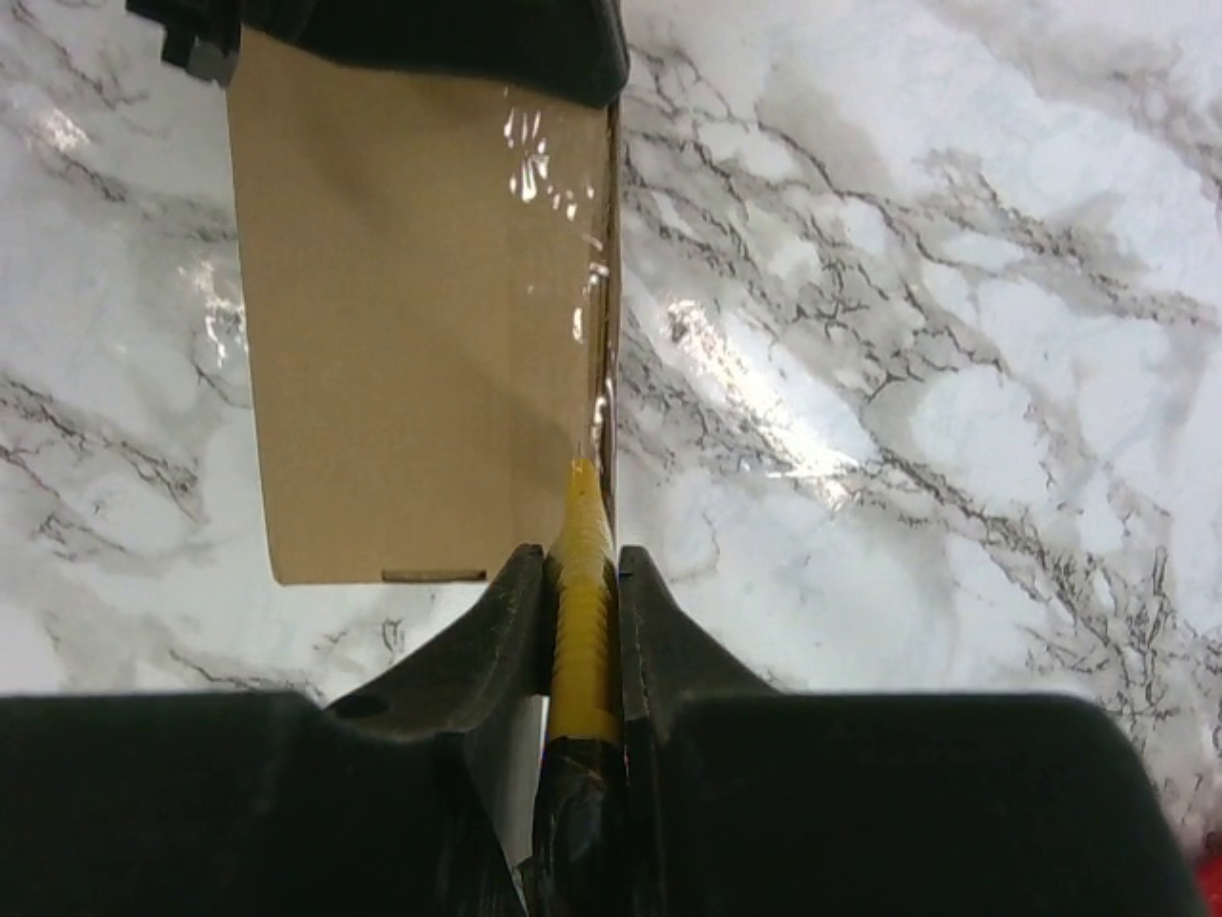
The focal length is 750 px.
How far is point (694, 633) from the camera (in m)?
0.098
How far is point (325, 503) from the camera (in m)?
0.208
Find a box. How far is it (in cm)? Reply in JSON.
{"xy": [430, 230], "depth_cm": 19.3}
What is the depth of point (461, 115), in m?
0.187
